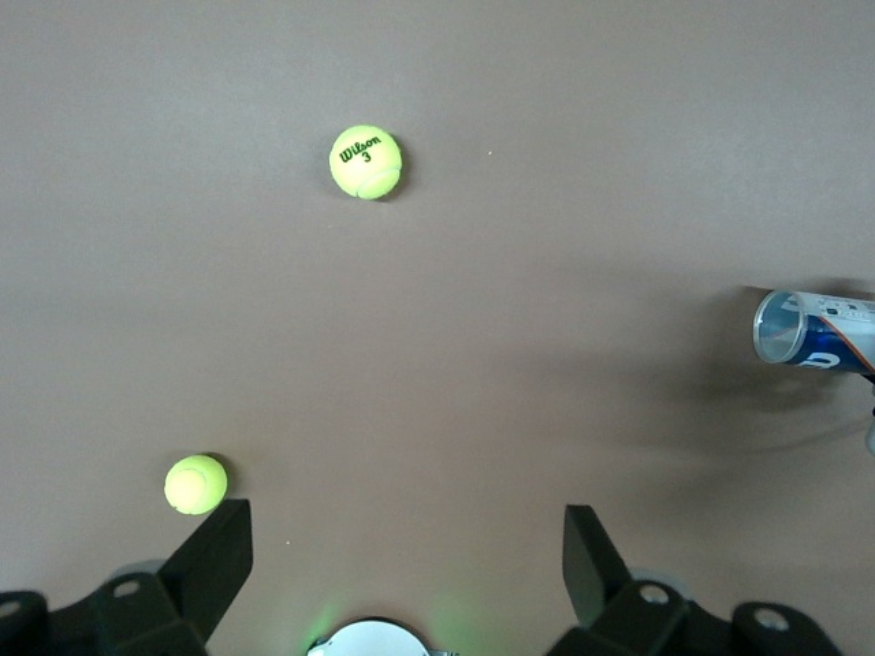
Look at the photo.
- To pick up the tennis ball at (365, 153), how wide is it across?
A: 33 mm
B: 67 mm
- B
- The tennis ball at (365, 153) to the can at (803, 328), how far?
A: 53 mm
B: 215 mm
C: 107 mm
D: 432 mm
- D
